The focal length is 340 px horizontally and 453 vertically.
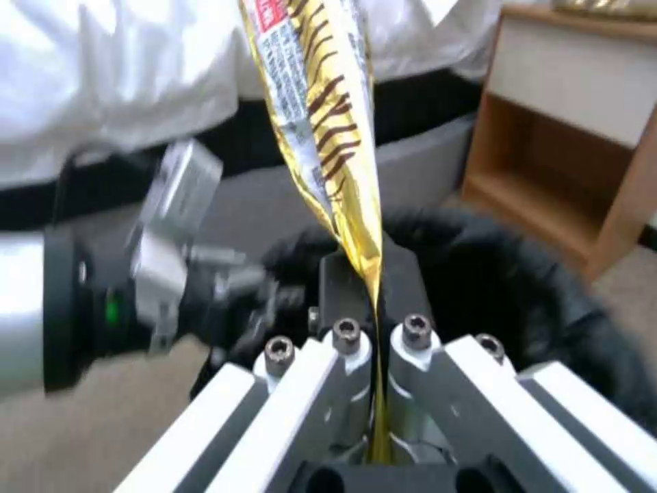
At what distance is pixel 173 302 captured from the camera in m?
0.213

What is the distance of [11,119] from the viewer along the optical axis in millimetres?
456

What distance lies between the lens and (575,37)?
2.457ft

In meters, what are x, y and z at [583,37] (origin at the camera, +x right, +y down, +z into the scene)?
(0.561, -0.352, 0.736)

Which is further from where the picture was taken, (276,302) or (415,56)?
(415,56)

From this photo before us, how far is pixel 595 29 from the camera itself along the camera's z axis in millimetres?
715

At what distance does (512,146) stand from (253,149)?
87.8 centimetres

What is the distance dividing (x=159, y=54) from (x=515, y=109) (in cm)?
101.6

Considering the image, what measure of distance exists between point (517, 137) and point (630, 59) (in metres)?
0.439

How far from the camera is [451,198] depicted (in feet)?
3.587

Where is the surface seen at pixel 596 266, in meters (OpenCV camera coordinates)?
(0.673, 0.034, 0.840)

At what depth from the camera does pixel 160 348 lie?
224mm

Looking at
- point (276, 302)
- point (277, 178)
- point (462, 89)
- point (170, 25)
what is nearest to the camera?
point (276, 302)

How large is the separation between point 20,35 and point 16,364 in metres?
0.424

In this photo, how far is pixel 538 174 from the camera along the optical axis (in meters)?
1.089

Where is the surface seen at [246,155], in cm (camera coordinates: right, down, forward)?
(-18.2, -15.4, 73.2)

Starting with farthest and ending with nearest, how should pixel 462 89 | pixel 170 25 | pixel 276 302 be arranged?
1. pixel 462 89
2. pixel 170 25
3. pixel 276 302

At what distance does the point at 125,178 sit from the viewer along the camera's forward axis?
624 mm

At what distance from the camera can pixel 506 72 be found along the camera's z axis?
2.944 feet

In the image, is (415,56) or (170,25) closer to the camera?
(170,25)

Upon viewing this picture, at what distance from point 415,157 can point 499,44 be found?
0.318 m

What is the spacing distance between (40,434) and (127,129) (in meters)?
0.394

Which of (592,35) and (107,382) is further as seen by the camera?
(592,35)
